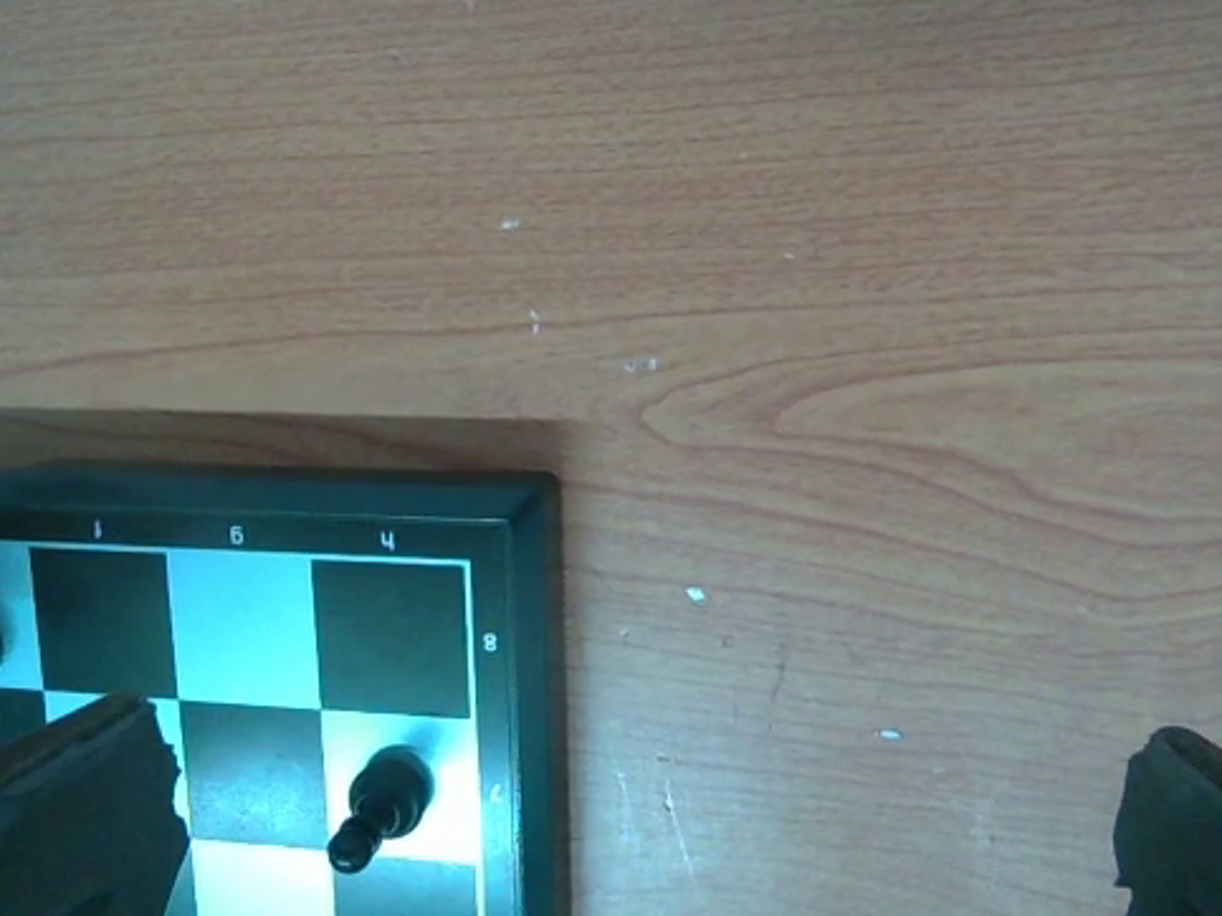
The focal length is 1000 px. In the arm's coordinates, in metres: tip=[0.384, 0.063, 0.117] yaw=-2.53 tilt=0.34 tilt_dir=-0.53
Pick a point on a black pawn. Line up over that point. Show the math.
Black pawn: pixel (393, 793)
Spot straight below the gripper: (734, 518)
Gap right in the picture ~ -0.065 m
Gap up in the picture ~ -0.054 m
Picture right, in the arm's axes = (cos(yaw), sin(yaw)) = (cos(-2.53), sin(-2.53)) = (-0.819, -0.574)
Picture up, in the arm's axes = (-sin(yaw), cos(yaw)) = (0.574, -0.819)
Move = gap right * picture right + gap up * picture up = -0.065 * (-0.819, -0.574) + (-0.054) * (0.574, -0.819) = (0.022, 0.082) m
New position = tip + move = (0.384, 0.063) + (0.022, 0.082) = (0.406, 0.145) m
Length of the move = sqrt(0.022**2 + 0.082**2) = 0.085 m
Lined up before moving (within 0.02 m)? 0.085 >= 0.02, so no
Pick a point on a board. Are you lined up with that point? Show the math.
Board: pixel (302, 623)
Spot straight below the gripper: (734, 518)
Gap right in the picture ~ -0.085 m
Gap up in the picture ~ -0.021 m
Picture right, in the arm's axes = (cos(yaw), sin(yaw)) = (cos(-2.53), sin(-2.53)) = (-0.819, -0.574)
Picture up, in the arm's axes = (-sin(yaw), cos(yaw)) = (0.574, -0.819)
Move = gap right * picture right + gap up * picture up = -0.085 * (-0.819, -0.574) + (-0.021) * (0.574, -0.819) = (0.058, 0.066) m
New position = tip + move = (0.384, 0.063) + (0.058, 0.066) = (0.442, 0.129) m
Length of the move = sqrt(0.058**2 + 0.066**2) = 0.088 m
Lined up (within 0.02 m)? 0.088 >= 0.02, so no
